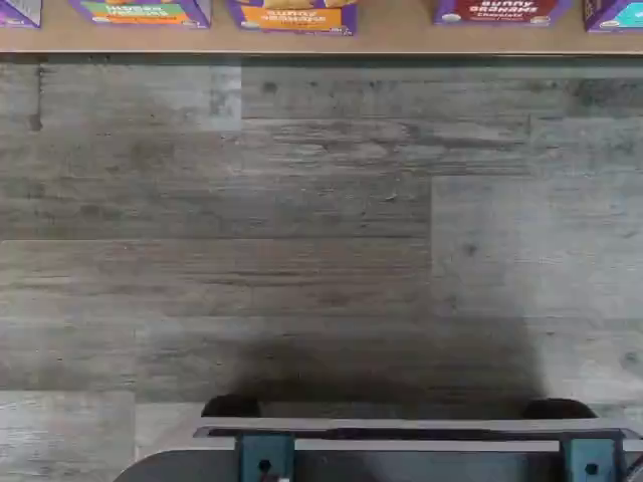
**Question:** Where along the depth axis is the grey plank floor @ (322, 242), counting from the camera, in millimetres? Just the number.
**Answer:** 794

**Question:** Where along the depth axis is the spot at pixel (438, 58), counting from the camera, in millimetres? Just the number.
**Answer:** 786

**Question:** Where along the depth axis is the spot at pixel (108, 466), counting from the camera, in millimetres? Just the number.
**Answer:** 806

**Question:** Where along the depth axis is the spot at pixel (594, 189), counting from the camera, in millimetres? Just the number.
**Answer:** 782

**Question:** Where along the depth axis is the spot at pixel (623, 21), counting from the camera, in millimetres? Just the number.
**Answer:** 676

